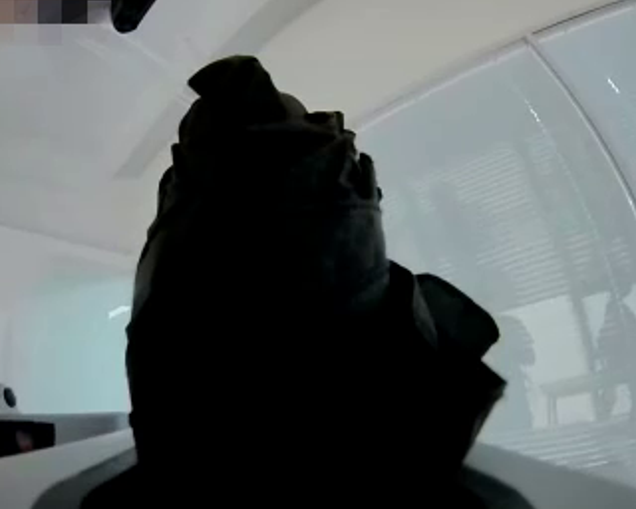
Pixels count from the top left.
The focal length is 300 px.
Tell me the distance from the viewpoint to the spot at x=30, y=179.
Approx. 5.9 feet
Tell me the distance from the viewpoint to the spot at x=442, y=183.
Approx. 3.5 feet
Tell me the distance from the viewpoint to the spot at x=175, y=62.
Approx. 5.6 feet
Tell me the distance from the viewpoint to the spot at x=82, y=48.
Approx. 4.3 feet
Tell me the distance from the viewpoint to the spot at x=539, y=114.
Approx. 2.9 feet
